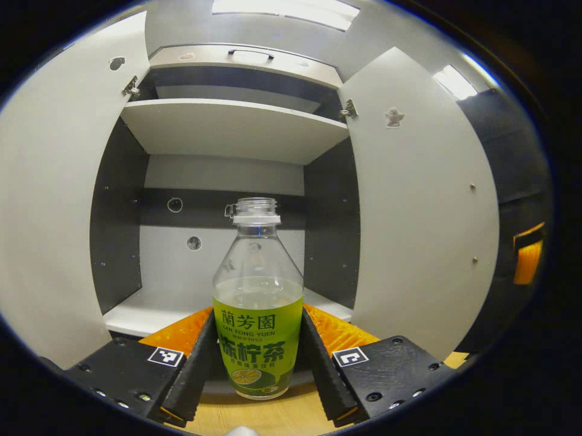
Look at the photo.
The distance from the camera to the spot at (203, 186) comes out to 500mm.
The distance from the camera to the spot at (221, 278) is 108mm.
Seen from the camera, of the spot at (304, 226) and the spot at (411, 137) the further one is the spot at (304, 226).
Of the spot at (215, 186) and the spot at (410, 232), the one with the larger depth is the spot at (215, 186).
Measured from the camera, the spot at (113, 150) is 221mm away.
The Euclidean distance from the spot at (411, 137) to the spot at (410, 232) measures 172mm.
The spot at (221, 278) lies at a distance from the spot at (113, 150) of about 352mm.
